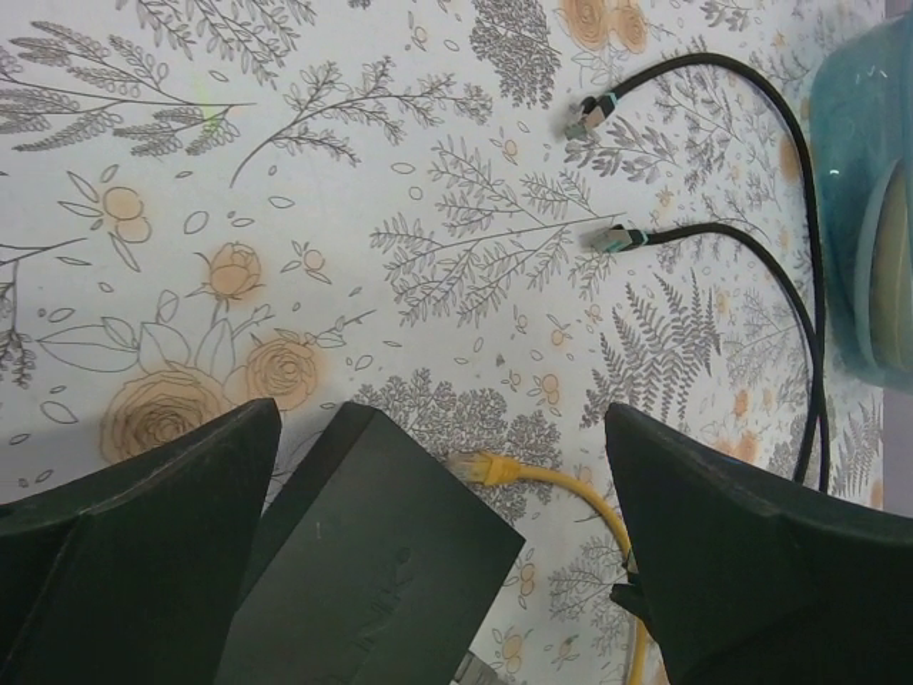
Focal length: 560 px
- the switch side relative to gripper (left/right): Left
